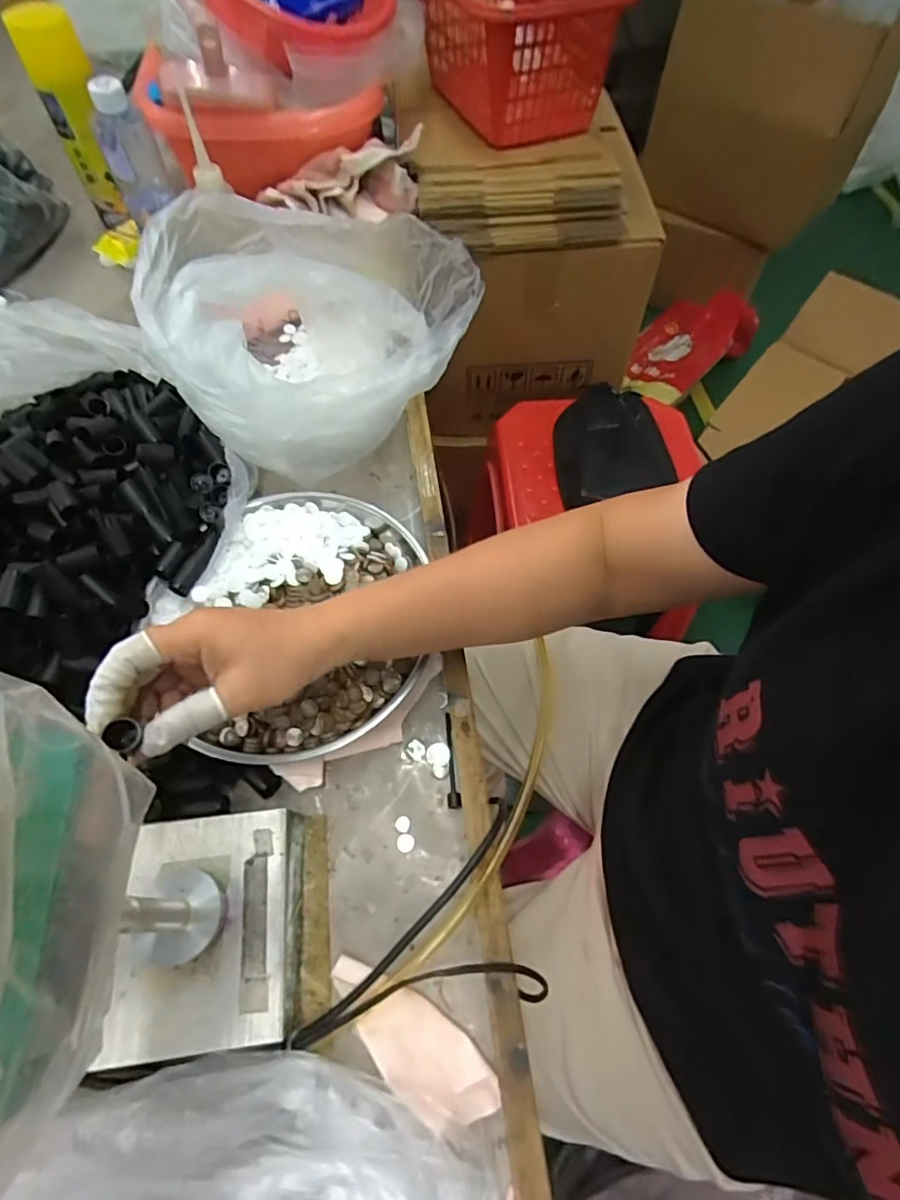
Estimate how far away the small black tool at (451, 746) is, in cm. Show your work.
Edge pixels: (450, 715), (453, 810)
True size across the line of sight ≈ 7.1 cm
Apparent size = √((453 - 450)² + (810 - 715)²) = 95 px
Focal length ≈ 570 px
Distance from the camera = focal length × true size / apparent size = 570 × 7.1 / 95 = 42.6 cm
